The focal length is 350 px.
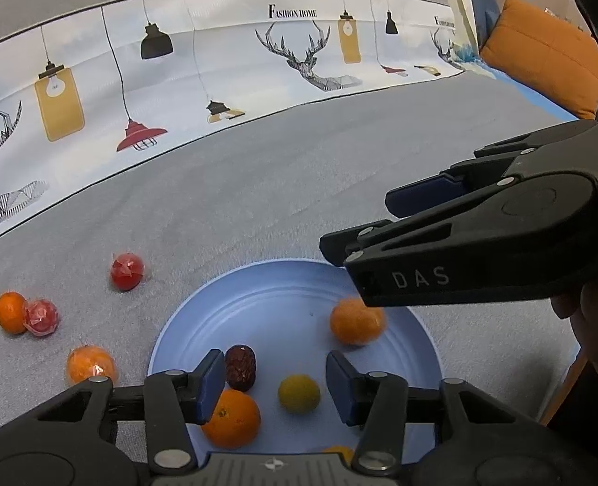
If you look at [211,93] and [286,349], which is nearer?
[286,349]

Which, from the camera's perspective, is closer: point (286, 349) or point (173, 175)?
point (286, 349)

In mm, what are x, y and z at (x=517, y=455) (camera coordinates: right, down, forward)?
(47, 42, 52)

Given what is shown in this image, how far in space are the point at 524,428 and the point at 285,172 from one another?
0.389 metres

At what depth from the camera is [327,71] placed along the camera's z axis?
2.292 ft

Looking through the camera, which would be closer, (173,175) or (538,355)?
(538,355)

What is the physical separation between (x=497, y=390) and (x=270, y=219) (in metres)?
0.270

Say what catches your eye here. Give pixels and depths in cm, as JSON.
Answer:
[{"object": "dark red-brown date-like fruit", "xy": [240, 367], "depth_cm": 22.5}, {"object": "round pale-blue plate", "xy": [268, 288], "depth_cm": 28.1}, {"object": "wrapped red fruit", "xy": [128, 271], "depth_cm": 27.4}, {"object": "small yellow-green round fruit", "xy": [299, 393], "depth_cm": 21.8}, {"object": "blurred wrapped orange", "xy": [357, 322], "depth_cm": 24.3}, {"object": "bare orange", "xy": [232, 419], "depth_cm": 18.4}]

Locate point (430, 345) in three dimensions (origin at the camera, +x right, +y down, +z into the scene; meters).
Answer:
(0.096, 0.072, 0.235)

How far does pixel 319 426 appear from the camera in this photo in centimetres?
21.0

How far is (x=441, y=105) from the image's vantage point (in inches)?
25.99

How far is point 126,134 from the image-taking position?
460mm

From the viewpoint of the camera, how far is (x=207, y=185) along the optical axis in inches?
15.46

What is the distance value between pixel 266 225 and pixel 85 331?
200 millimetres

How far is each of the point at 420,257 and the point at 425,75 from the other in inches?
35.40

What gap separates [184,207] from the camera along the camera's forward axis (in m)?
0.362

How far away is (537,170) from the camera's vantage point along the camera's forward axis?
101 millimetres

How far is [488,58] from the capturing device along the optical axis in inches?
44.91
